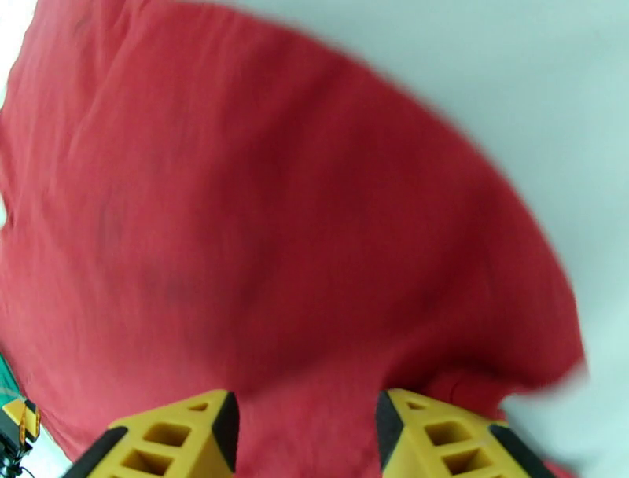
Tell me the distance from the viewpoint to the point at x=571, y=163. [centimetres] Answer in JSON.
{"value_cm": 6.4}
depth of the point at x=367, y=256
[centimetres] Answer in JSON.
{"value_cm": 8.6}
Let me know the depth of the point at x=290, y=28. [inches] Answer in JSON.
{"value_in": 3.1}
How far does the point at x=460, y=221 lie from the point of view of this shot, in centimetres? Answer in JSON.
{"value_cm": 7.7}
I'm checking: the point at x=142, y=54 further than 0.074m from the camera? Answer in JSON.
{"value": true}
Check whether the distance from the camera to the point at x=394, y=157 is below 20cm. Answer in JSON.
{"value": true}
